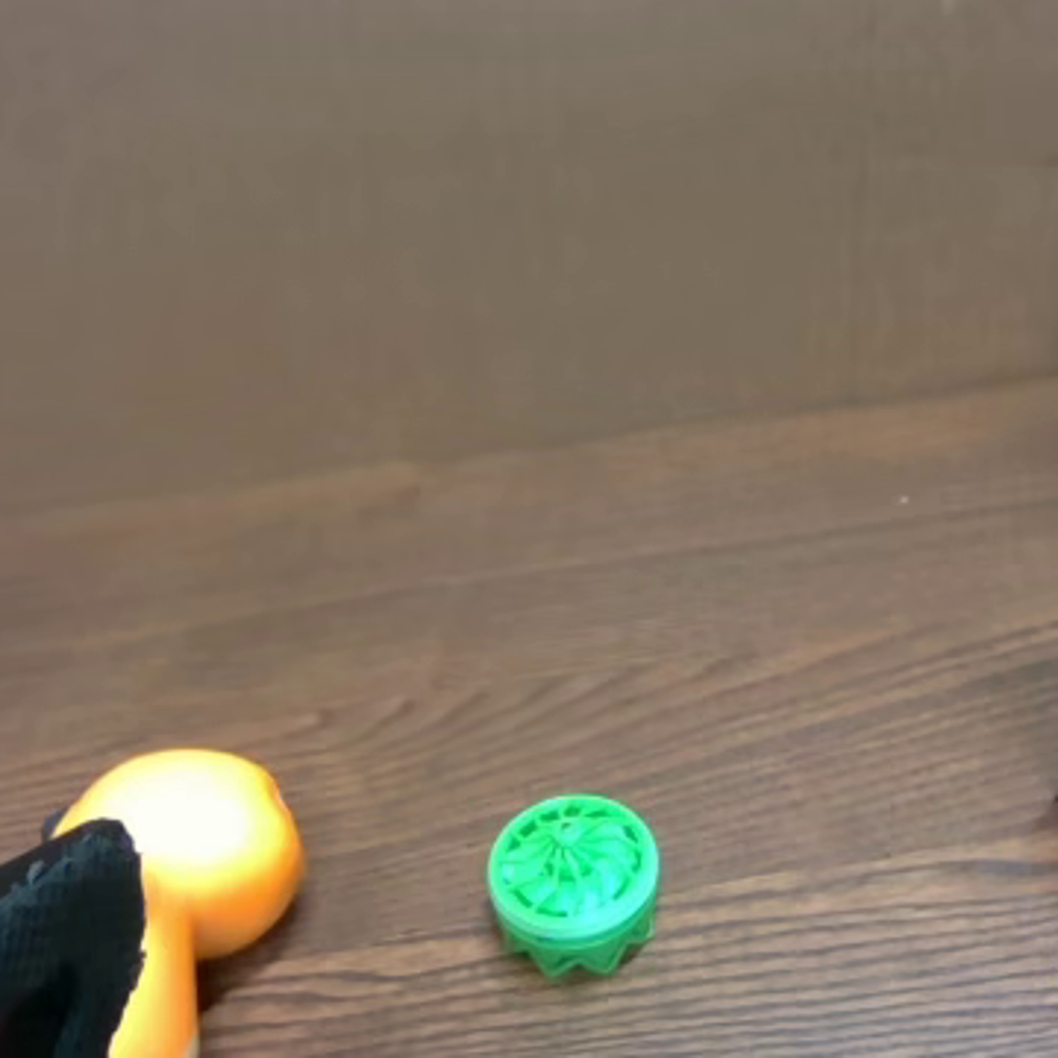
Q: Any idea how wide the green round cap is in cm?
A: 4.9 cm
